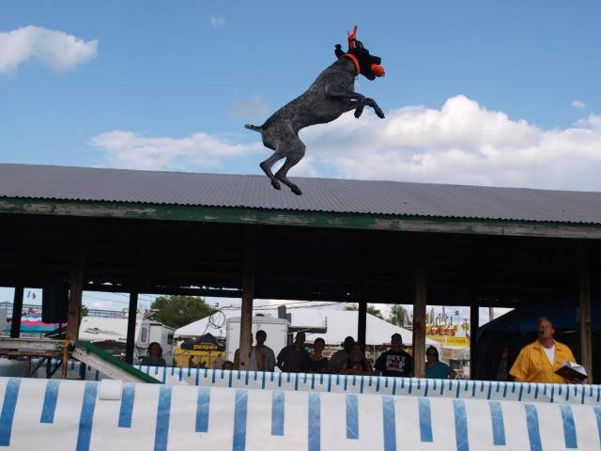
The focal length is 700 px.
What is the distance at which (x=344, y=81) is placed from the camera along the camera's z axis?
5.78 metres

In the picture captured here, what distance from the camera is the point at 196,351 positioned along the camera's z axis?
2998cm

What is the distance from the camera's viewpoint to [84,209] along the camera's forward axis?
8086 millimetres

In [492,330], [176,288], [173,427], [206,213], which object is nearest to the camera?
[173,427]

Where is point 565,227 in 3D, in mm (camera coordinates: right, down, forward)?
(3157, 28, 8289)

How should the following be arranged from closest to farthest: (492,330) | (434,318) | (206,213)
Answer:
(206,213), (492,330), (434,318)

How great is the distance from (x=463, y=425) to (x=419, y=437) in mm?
326

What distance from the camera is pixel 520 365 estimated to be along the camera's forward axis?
712 cm

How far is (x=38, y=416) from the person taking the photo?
4.56 meters

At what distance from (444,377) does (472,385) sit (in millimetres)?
4436

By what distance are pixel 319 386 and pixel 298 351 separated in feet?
15.9

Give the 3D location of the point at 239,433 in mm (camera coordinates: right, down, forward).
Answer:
(-401, 1378, 4613)

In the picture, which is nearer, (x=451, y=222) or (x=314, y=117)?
(x=314, y=117)

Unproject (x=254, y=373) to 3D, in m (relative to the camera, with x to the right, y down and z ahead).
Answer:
(-0.41, 1.32, 6.22)

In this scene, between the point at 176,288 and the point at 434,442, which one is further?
the point at 176,288

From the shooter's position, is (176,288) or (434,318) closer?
(176,288)

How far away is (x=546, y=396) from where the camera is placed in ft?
20.5

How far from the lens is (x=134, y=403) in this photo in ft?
15.1

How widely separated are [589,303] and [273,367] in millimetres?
4739

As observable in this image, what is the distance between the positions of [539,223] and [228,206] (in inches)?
145

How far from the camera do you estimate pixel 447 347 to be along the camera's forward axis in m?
47.4

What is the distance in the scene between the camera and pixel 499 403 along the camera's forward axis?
4.84m

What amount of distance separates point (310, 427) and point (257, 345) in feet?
19.7
